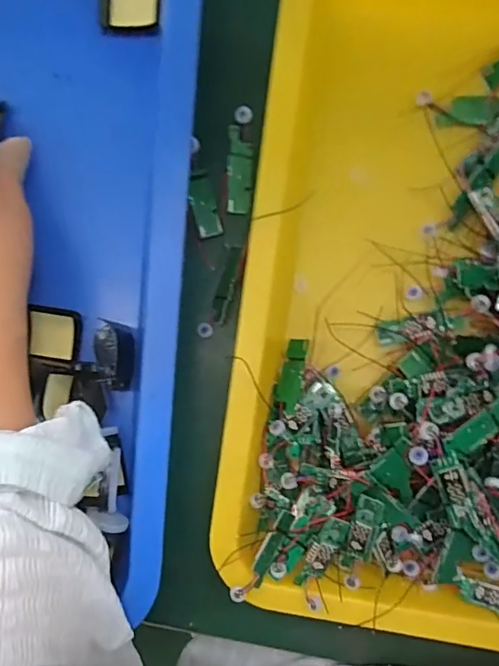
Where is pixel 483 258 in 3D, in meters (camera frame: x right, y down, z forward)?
(0.114, -0.033, 0.289)

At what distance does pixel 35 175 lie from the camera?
1.011 ft

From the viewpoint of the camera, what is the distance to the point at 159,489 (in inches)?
10.21

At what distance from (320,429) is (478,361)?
82 millimetres

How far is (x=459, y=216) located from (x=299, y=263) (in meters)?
0.081

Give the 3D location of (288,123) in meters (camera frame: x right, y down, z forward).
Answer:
(0.017, -0.095, 0.277)

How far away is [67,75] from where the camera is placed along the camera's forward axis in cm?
31.2

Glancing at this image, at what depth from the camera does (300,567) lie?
0.857ft

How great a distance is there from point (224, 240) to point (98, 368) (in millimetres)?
99

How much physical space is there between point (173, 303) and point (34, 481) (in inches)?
4.23

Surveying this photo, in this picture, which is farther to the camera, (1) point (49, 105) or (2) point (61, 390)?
(1) point (49, 105)

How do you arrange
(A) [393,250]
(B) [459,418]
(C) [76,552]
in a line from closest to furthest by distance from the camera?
(C) [76,552], (B) [459,418], (A) [393,250]

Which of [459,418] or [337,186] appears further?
[337,186]

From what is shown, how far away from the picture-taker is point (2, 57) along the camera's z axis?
31.4cm

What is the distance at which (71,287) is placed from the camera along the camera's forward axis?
11.80 inches

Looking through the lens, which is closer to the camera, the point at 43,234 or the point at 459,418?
the point at 459,418

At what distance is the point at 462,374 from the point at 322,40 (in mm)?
172

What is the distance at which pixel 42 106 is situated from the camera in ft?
1.019

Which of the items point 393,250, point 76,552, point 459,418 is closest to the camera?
point 76,552

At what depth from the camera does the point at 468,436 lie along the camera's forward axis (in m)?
0.249

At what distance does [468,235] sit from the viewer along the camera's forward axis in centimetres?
29.4

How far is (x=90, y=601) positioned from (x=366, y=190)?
251 mm

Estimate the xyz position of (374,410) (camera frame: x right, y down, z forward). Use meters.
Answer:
(0.066, 0.043, 0.291)
